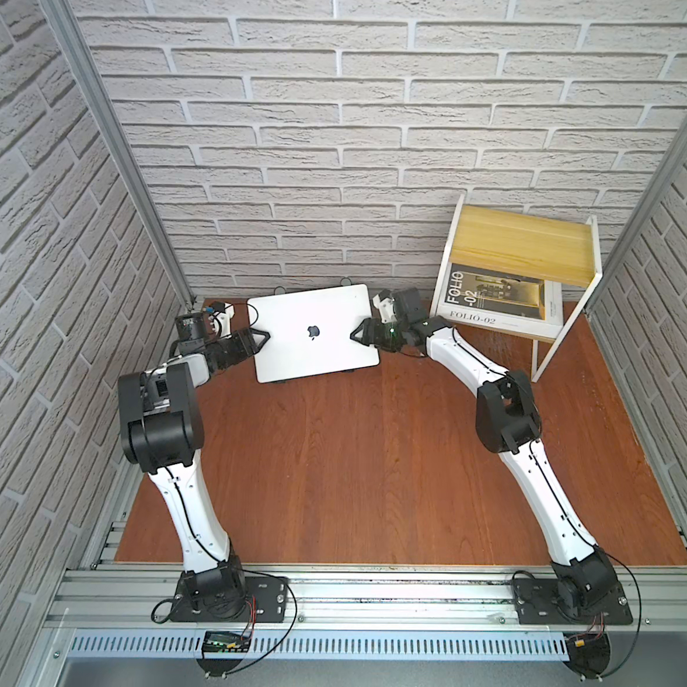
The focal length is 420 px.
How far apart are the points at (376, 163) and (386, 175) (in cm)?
3.7
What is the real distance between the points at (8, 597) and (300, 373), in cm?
64.7
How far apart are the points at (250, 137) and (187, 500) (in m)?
0.73
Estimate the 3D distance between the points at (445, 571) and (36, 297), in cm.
86.5
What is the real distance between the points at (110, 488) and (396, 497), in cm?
61.8
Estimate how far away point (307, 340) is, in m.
1.05
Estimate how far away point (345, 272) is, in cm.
119.3
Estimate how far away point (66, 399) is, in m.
0.77
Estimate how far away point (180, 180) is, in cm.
98.0
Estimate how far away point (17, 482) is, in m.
0.66
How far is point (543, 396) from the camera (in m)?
1.04
